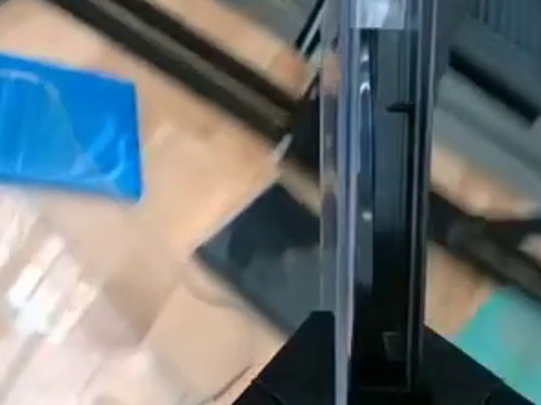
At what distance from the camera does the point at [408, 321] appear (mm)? around 78 mm
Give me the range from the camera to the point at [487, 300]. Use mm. around 650 mm
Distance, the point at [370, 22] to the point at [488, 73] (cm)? around 83.7 cm
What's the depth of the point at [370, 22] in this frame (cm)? around 7.6 cm
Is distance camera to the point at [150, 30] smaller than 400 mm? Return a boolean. false
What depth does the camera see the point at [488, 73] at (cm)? around 84.2 cm
